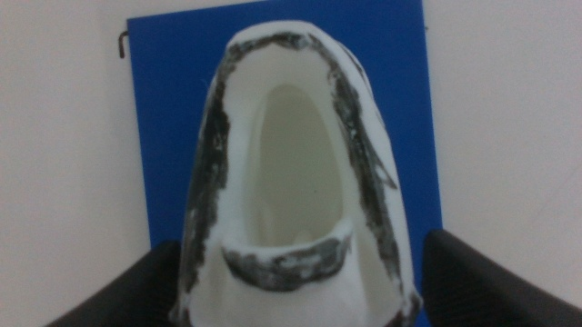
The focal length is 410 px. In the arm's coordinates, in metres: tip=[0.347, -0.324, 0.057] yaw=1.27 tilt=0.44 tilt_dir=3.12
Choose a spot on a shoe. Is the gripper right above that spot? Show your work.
Shoe: pixel (291, 173)
Spot straight below the gripper: (304, 270)
Gap right in the image ~ -0.003 m
Gap up in the image ~ 0.029 m
Image right, in the arm's axes = (cos(yaw), sin(yaw)) = (cos(1.27), sin(1.27)) = (0.296, 0.955)
Image up, in the arm's axes = (-sin(yaw), cos(yaw)) = (-0.955, 0.296)
Move = gap right * image right + gap up * image up = -0.003 * (0.296, 0.955) + 0.029 * (-0.955, 0.296) = (-0.029, 0.006) m
New position = tip + move = (0.347, -0.324) + (-0.029, 0.006) = (0.318, -0.318) m
Distance to move = sqrt((-0.029)**2 + 0.006**2) = 0.030 m
Lined up (within 0.02 m)? 0.030 >= 0.02, so no
